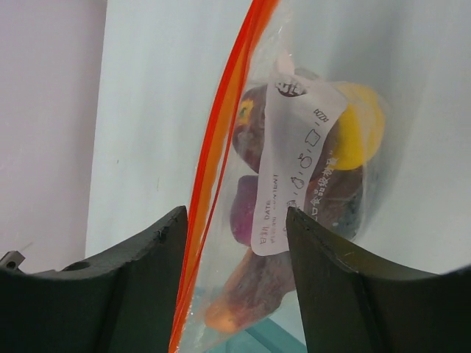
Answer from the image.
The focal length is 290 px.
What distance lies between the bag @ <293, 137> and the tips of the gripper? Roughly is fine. The bag @ <293, 137> is 8 cm away.
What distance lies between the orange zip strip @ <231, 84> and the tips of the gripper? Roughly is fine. The orange zip strip @ <231, 84> is 7 cm away.
